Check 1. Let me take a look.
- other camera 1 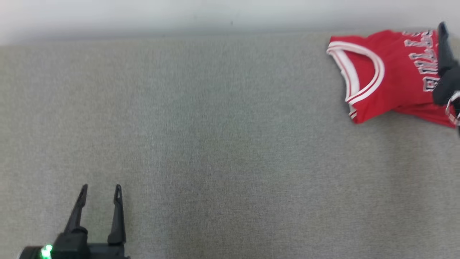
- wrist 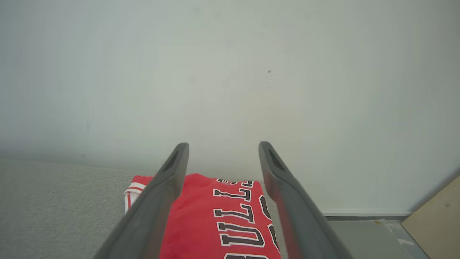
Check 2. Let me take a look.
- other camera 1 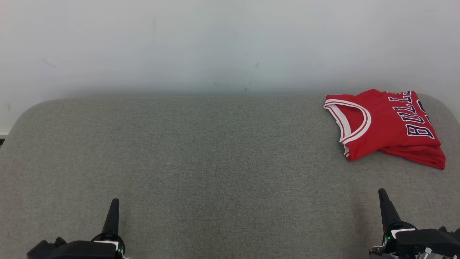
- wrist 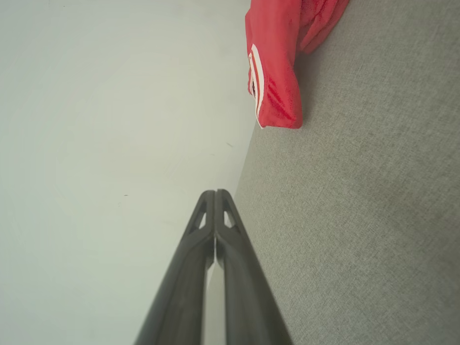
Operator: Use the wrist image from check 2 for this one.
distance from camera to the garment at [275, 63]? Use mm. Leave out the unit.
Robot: 238
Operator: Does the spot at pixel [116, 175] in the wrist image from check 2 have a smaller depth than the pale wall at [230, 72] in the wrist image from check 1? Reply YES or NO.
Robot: NO.
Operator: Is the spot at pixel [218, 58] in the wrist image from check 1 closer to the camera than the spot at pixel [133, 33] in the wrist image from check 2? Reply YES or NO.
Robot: YES.
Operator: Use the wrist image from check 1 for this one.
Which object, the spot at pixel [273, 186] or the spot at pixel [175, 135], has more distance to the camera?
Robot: spot at pixel [175, 135]
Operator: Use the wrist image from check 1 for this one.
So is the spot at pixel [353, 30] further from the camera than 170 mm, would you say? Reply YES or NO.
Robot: YES.
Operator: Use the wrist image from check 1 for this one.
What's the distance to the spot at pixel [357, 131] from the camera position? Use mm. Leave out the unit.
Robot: 467
